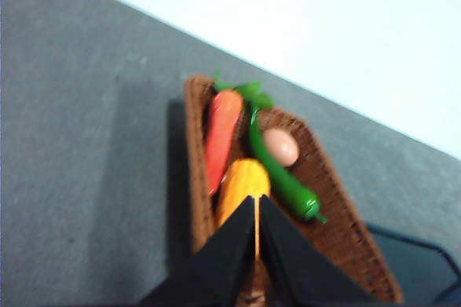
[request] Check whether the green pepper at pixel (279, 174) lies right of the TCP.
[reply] yes
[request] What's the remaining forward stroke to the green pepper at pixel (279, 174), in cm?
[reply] 26.8
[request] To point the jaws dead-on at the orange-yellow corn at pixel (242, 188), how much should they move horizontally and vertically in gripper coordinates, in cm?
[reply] 1.5 to the left and 10.3 down
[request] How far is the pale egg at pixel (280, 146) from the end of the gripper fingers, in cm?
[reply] 34.3
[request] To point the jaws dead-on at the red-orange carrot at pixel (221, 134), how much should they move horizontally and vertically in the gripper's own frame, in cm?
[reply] 4.2 to the left and 8.5 down
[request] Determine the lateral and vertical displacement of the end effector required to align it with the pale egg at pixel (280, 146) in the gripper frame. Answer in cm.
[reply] 3.0 to the right and 12.5 down
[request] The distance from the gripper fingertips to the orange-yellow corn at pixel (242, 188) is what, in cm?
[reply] 20.8
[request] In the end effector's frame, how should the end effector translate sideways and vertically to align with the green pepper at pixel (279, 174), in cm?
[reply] 2.5 to the right and 13.9 down
